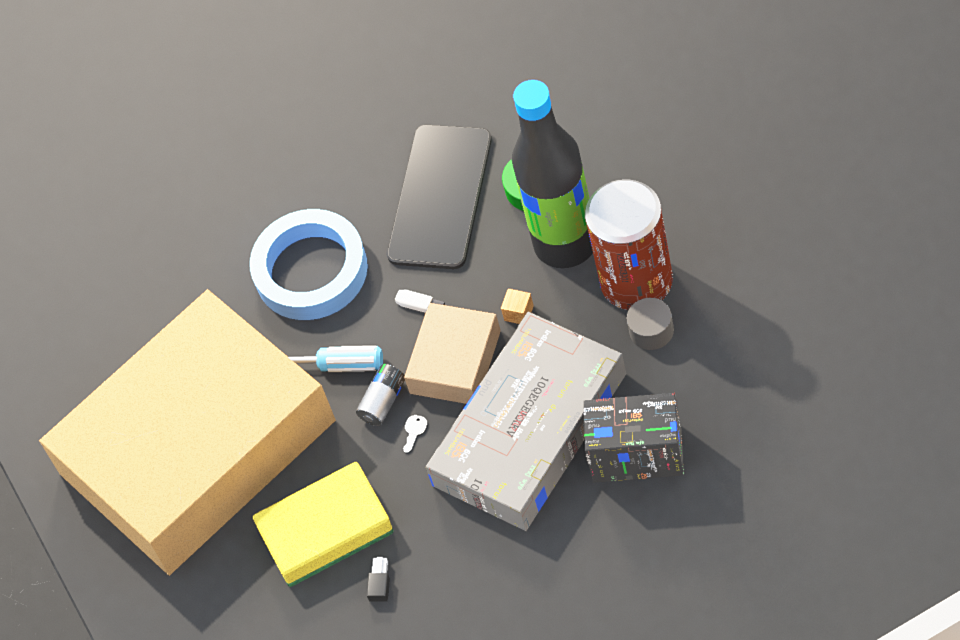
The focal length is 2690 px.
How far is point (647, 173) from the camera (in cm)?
249.5
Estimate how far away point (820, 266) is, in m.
2.415
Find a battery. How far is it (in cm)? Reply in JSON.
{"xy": [380, 395], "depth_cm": 238.7}
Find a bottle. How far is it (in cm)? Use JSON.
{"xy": [550, 181], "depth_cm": 233.7}
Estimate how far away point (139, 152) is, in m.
2.598
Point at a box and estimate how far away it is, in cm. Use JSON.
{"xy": [633, 437], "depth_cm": 228.6}
